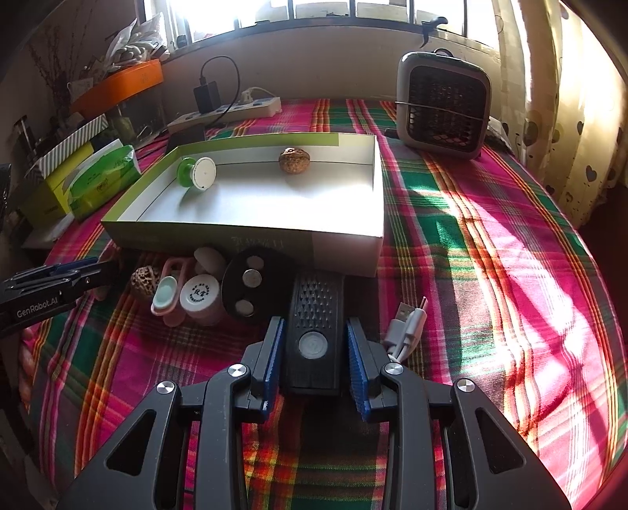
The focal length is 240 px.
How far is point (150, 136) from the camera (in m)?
0.465
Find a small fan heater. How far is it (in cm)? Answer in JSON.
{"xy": [444, 106], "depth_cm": 20.4}
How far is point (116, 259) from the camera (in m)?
0.179
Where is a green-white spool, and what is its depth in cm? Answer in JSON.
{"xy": [198, 173], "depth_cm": 21.2}
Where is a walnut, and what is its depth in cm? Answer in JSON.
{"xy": [294, 159], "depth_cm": 21.4}
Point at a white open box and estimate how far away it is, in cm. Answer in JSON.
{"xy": [236, 235], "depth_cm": 13.8}
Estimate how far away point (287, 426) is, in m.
0.096
